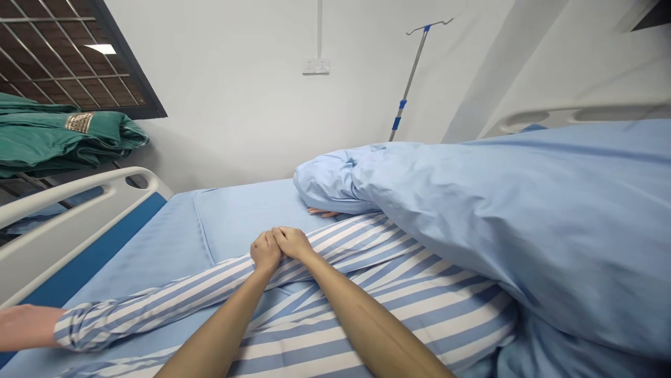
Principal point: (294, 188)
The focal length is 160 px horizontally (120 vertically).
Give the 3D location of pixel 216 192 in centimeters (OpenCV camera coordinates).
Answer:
(-41.6, 2.8, 87.1)

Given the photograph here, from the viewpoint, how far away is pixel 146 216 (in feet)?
2.274

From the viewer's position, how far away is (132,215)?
63.9 centimetres

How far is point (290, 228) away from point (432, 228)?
0.864ft

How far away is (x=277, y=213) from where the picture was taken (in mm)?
671

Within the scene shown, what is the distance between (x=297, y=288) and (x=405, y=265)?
255 millimetres

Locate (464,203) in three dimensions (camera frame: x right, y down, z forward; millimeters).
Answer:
(251, 30, 240)

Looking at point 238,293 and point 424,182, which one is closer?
point 238,293

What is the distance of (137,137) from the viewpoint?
3.310 ft

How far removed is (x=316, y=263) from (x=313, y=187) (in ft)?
1.033

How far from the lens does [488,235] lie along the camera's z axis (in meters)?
0.211

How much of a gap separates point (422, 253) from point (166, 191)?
3.777 ft

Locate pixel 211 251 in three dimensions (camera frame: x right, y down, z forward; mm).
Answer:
(-261, 261, 514)

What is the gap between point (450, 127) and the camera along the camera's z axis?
3.416ft

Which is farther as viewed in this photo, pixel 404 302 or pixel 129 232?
pixel 129 232

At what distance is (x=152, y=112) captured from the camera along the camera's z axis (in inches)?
40.34

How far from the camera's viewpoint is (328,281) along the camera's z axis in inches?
10.72

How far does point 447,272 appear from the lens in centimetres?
30.6

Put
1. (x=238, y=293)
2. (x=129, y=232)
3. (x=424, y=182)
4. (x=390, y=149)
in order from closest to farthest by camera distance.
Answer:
(x=238, y=293) → (x=424, y=182) → (x=390, y=149) → (x=129, y=232)

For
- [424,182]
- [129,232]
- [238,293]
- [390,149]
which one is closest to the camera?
[238,293]

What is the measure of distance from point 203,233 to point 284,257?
37.0 cm

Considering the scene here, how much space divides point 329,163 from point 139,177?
142.7cm
